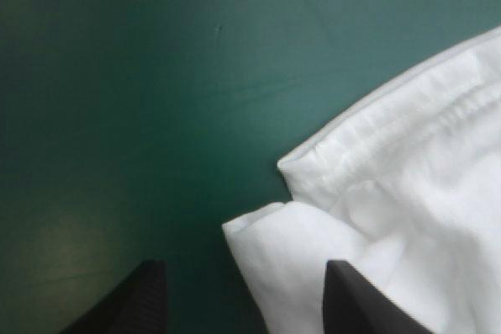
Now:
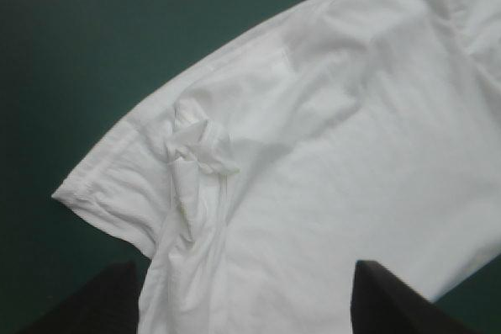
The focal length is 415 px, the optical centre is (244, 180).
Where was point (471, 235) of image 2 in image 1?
out of view
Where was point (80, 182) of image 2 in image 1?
[326, 162]
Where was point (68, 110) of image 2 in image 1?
out of view
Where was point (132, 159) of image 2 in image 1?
[441, 145]
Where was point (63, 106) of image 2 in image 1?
out of view
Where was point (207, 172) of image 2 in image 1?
out of view
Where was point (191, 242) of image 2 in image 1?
out of view
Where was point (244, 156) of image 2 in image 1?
out of view
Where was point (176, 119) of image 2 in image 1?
out of view
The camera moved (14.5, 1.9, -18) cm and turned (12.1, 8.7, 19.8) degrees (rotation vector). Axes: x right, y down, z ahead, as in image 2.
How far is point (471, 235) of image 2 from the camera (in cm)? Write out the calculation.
Match in image 1: out of view, so can't triangulate
Estimated depth ~ 38.4 cm
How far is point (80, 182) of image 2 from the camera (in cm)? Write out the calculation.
Match in image 1: (326, 162)
Lens distortion: small
Without the rotation = (326, 162) rotated by (-12.1, -8.7, -19.8) degrees = (268, 232)
Parallax in x = 268 - 80 = 188 px
Pixels from centre = 268 - 244 = 24 px
Depth = (focal length * move right - pixels from centre * move ahead) / parallax = (415 * 14.5 - 24 * (-18)) / 188 = (6017.5 - (-432)) / 188 = 6449.5 / 188 = 34.3 cm
